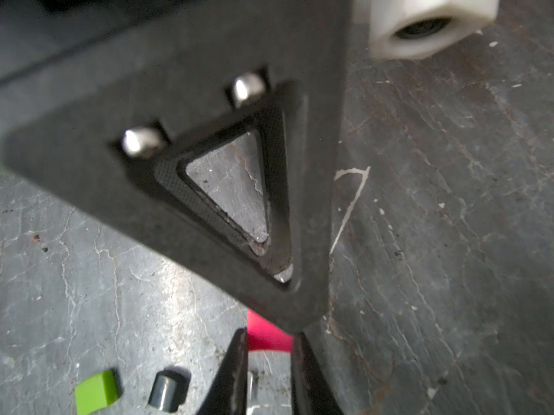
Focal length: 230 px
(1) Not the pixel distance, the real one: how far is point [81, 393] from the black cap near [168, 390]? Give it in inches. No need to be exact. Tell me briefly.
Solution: Measured in 3D, the distance from point [81, 393] to the black cap near [168, 390] is 2 in.
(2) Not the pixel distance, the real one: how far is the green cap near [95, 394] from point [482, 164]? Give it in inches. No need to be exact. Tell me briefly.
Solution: Measured in 3D, the distance from the green cap near [95, 394] to point [482, 164] is 10 in.
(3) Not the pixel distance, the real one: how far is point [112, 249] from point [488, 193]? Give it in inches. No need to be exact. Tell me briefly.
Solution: Measured in 3D, the distance from point [112, 249] to point [488, 193] is 9 in.
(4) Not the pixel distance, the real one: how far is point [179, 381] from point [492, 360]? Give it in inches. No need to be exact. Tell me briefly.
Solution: Measured in 3D, the distance from point [179, 381] to point [492, 360] is 7 in.
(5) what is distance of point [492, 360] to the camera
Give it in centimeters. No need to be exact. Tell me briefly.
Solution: The range from the camera to point [492, 360] is 12 cm.
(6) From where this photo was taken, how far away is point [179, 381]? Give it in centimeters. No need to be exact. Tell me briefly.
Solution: Point [179, 381] has a depth from the camera of 13 cm.
